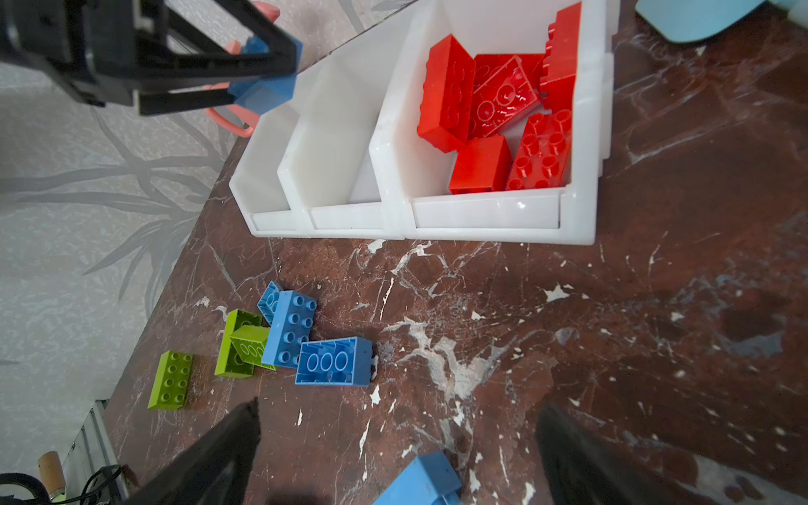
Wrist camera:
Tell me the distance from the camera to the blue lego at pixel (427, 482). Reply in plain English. Seen from the camera, the blue lego at pixel (427, 482) lies at a depth of 0.144 meters.
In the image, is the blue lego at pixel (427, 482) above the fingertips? No.
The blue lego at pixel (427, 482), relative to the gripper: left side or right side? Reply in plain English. Relative to the gripper, the blue lego at pixel (427, 482) is on the right.
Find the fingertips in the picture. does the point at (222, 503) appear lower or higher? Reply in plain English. In the picture, the point at (222, 503) appears lower than the fingertips.
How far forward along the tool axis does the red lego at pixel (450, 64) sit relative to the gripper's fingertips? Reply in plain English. The fingertips would draw even with the red lego at pixel (450, 64) after a forward move of 0.165 meters.
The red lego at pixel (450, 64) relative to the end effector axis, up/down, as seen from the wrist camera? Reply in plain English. Seen from the wrist camera, the red lego at pixel (450, 64) sits off the gripper axis vertically, at 0.108 meters up.
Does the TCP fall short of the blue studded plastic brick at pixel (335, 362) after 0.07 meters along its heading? Yes.
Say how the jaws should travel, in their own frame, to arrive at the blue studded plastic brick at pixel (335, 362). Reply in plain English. The fingertips will meet the blue studded plastic brick at pixel (335, 362) after a gripper-frame move of 0.043 meters to the left, 0.081 meters down and 0.100 meters forward.
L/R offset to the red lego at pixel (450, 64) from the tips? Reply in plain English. The lateral shift required before the jaws line up with the red lego at pixel (450, 64) is 0.042 meters to the right.
